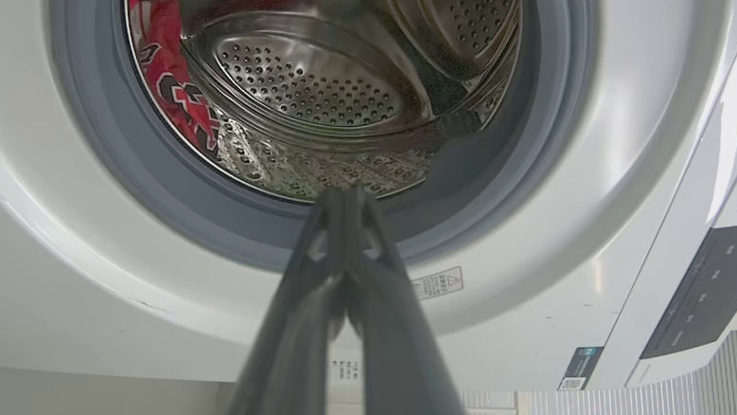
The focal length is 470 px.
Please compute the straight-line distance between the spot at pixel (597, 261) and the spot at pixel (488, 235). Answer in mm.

82 mm

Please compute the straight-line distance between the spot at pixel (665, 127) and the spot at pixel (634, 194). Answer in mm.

51 mm

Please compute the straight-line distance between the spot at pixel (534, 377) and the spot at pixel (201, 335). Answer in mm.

306 mm

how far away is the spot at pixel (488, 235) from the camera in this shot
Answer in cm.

37.6 cm

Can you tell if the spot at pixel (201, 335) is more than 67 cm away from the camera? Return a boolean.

false

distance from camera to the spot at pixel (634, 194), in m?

0.332 m

